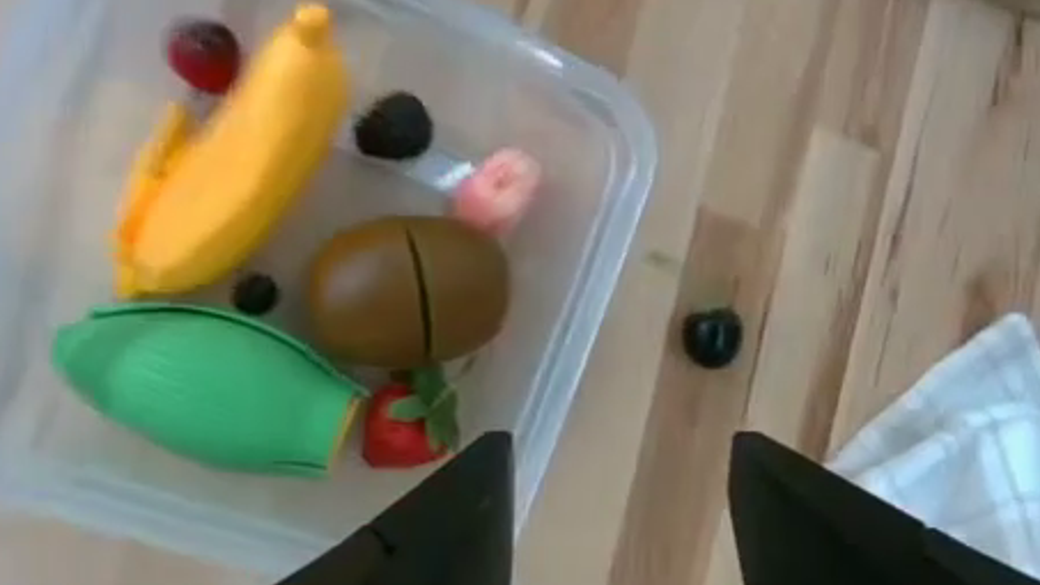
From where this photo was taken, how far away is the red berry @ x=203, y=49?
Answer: 234 mm, roughly.
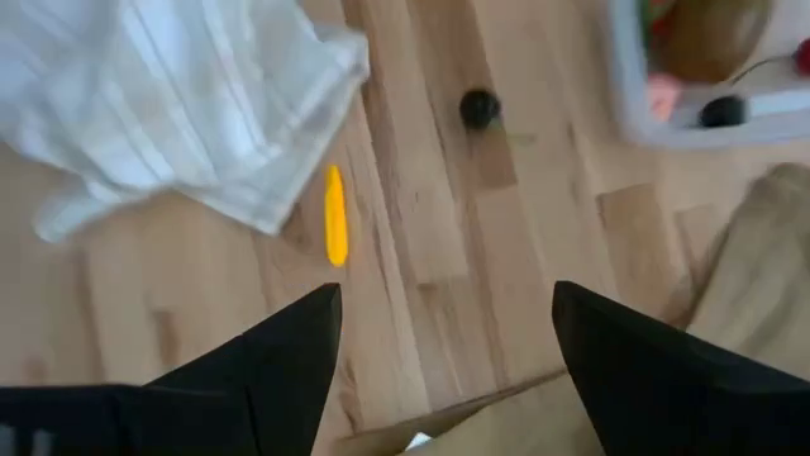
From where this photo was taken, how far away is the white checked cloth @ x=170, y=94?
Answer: 245 mm, roughly.
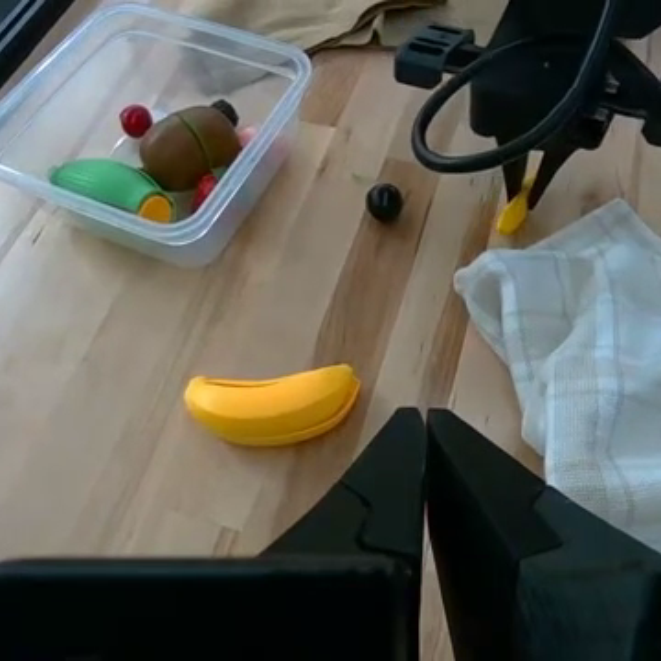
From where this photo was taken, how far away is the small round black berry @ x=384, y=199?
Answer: 397 mm, roughly.
